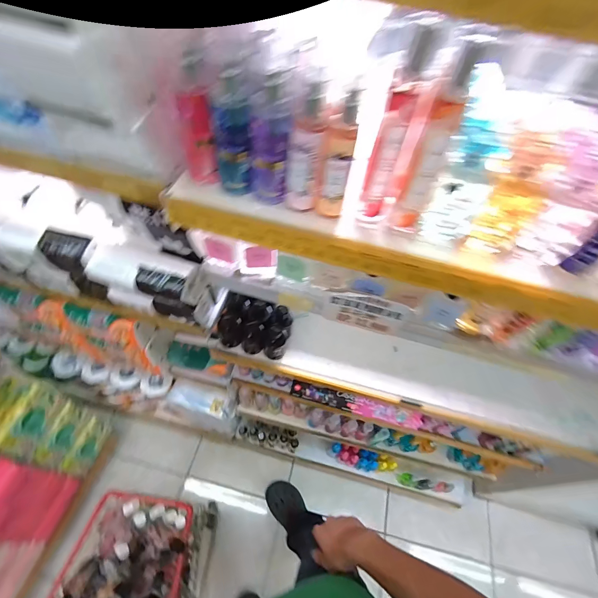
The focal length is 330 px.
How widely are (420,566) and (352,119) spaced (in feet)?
1.888

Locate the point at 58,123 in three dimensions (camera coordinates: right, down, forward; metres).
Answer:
(-0.267, -0.194, 0.367)

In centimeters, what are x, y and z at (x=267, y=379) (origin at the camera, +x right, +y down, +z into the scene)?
(-8.8, 23.0, 94.4)

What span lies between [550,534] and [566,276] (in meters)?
1.511

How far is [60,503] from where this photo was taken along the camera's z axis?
3.537 feet

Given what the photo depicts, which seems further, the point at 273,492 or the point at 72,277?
the point at 273,492

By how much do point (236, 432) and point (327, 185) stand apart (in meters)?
1.125

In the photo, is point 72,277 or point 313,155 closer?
point 313,155

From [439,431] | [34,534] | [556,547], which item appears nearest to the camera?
[439,431]

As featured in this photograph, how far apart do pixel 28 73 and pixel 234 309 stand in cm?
48.7

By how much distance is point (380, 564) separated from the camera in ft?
1.572

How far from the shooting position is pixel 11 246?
60.5cm

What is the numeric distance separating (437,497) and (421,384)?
653 mm

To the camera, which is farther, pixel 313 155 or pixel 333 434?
pixel 333 434

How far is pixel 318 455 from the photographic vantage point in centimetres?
122.2

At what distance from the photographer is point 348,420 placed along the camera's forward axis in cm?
100.9

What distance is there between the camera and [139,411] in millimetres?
1328

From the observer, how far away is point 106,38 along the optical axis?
29.1cm

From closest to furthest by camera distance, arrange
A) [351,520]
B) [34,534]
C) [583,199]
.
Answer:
1. [583,199]
2. [351,520]
3. [34,534]

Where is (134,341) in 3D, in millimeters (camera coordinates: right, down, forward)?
(-396, 103, 799)

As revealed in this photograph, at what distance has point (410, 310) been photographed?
1.854ft

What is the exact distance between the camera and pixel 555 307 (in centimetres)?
36.3

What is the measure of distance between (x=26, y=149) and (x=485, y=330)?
0.700 metres
